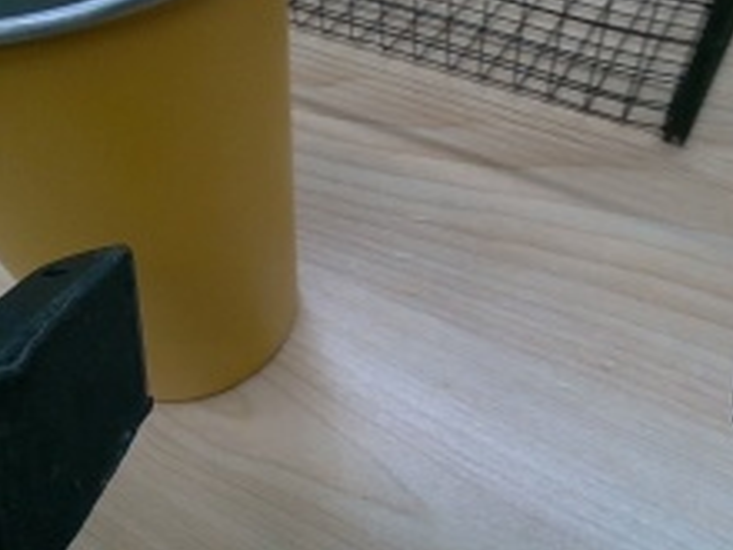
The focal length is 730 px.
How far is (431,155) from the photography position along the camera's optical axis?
0.238m

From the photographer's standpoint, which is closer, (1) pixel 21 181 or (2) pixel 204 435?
(1) pixel 21 181

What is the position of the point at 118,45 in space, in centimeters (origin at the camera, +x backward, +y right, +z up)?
(-9.7, -3.3, 3.1)

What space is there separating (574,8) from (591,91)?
5.6 centimetres

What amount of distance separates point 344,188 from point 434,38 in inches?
3.45

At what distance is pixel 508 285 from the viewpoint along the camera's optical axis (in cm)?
20.2

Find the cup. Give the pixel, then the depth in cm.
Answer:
[78,135], 10.7 cm

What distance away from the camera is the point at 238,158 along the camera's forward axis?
130 mm

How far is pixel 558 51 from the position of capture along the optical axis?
268mm

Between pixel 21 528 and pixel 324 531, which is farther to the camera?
pixel 324 531

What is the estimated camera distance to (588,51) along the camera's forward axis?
26.9 centimetres

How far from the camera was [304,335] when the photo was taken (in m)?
0.195

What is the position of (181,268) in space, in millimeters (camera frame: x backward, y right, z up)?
(-140, -35, 1)

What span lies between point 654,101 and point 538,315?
0.104 meters

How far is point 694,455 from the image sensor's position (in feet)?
0.550

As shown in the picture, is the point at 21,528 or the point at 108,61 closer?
the point at 21,528

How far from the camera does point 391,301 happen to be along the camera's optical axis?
20.0 centimetres

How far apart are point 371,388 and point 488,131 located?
0.346ft
